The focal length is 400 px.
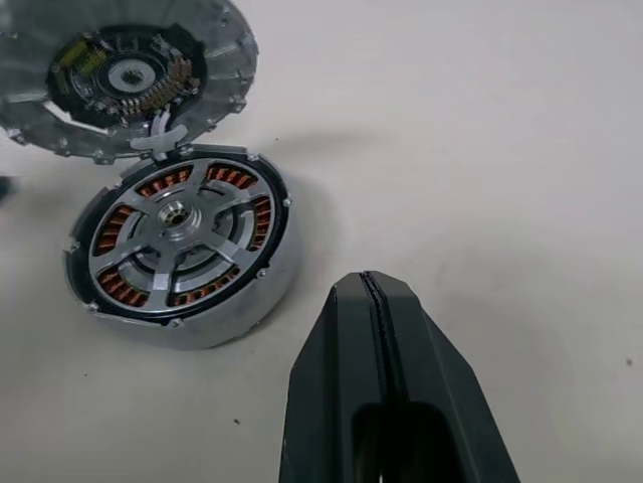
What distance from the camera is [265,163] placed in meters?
0.182

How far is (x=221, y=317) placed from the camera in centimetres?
14.6

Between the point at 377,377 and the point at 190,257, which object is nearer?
the point at 377,377

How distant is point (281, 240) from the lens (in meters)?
0.155

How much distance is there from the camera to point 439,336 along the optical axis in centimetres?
7.2

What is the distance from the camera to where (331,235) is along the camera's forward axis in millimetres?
188

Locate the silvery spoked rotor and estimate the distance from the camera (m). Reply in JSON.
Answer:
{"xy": [178, 229], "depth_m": 0.166}

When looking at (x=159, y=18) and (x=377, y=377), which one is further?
(x=159, y=18)

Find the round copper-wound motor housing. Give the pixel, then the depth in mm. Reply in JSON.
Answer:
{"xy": [180, 251], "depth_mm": 161}

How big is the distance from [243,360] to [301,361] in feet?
0.312

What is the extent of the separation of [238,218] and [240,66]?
0.063 m

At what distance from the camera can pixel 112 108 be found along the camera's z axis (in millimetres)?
156

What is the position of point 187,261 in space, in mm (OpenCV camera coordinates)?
(-52, 8, 158)

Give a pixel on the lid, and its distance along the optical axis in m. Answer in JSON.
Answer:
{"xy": [131, 71], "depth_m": 0.149}

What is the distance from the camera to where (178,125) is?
175mm

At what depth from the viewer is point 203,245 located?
16.1cm

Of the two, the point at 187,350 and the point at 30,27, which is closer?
the point at 30,27

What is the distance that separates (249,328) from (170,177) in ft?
0.262

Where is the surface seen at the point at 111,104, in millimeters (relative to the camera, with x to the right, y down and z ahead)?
(-81, -54, 154)
